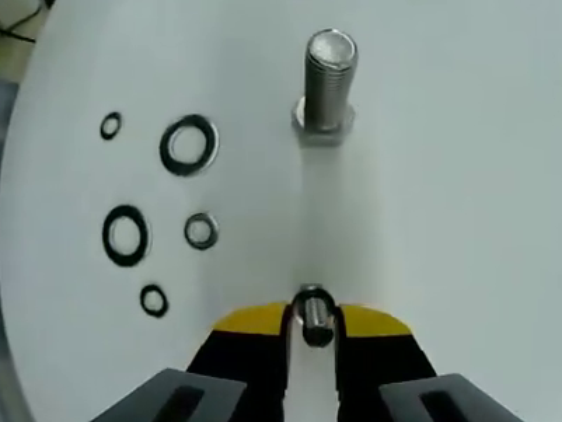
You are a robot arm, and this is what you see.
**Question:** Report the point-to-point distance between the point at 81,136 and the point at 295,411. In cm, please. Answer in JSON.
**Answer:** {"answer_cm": 21.2}

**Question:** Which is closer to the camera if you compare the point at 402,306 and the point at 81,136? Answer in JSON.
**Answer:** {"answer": "point at 402,306"}

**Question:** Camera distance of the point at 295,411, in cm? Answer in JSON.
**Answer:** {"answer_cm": 13.6}

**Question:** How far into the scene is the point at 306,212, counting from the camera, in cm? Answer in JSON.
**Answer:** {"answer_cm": 14.8}

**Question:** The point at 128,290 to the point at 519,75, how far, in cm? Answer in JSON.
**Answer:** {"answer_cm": 29.5}

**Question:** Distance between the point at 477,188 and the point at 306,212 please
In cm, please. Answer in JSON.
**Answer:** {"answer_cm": 9.9}

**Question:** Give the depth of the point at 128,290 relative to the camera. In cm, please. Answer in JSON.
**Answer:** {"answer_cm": 15.0}

